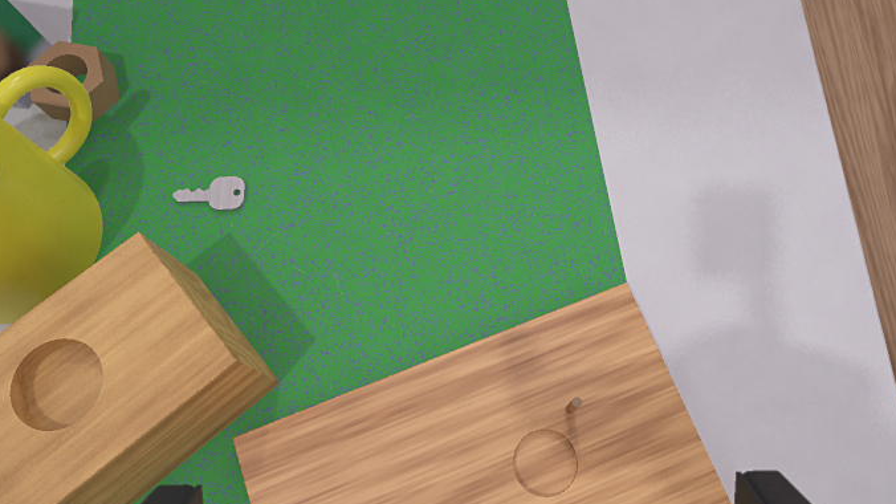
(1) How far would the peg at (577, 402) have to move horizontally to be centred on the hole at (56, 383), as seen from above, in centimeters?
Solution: 21.5
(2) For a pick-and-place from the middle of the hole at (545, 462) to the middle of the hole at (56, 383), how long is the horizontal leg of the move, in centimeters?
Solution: 20.4
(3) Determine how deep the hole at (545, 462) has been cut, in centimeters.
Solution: 0.6
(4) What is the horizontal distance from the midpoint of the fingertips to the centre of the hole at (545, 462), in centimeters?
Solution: 3.4
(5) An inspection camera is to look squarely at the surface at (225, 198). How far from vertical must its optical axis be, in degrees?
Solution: 1
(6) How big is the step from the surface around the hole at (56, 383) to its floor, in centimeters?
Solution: 1.2
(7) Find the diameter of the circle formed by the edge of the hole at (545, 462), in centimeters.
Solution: 3.1
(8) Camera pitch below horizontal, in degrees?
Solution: 72
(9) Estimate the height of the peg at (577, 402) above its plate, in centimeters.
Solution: 3.2
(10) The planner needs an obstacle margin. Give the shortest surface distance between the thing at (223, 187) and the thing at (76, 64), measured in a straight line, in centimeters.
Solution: 6.8
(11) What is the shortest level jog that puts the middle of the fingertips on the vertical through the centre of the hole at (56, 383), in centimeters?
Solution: 17.9
